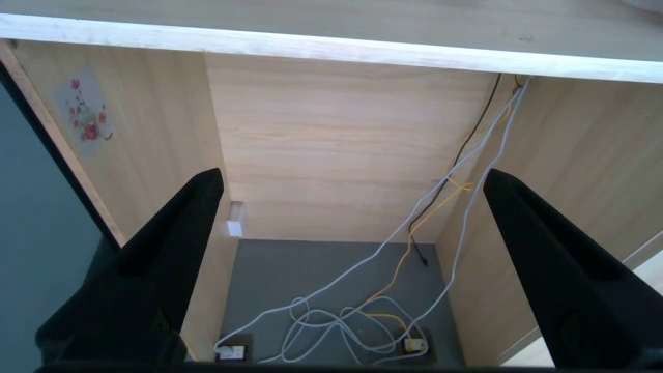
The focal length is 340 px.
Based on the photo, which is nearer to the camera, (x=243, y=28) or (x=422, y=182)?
(x=243, y=28)

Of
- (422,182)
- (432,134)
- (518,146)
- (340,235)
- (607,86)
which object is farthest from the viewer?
(340,235)

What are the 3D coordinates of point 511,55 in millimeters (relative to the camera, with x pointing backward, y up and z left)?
(-242, 97, -122)

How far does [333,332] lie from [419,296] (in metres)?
0.33

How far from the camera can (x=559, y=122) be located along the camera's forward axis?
0.75 meters

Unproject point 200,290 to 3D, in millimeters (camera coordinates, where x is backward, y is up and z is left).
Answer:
(-860, -240, 339)

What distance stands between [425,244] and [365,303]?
1.130 feet

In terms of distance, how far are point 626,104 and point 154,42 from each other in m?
0.73

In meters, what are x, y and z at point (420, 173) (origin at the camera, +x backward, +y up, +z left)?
(-1.091, 0.065, -0.263)

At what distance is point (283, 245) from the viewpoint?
4.274ft

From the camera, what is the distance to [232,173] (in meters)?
1.05

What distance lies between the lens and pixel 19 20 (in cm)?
22.2

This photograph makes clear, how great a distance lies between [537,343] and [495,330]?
143 mm

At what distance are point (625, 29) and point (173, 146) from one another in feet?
2.04

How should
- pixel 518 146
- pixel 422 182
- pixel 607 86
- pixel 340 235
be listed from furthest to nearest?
pixel 340 235, pixel 422 182, pixel 518 146, pixel 607 86

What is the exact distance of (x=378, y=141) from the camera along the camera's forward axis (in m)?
0.99

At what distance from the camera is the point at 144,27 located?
0.732 ft

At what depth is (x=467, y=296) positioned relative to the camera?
110.1cm

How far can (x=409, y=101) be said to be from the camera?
0.90 metres

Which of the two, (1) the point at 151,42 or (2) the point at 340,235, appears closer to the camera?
(1) the point at 151,42

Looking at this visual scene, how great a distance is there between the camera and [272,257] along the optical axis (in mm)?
1266

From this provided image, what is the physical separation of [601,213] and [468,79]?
0.42 metres

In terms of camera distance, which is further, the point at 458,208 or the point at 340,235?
the point at 340,235
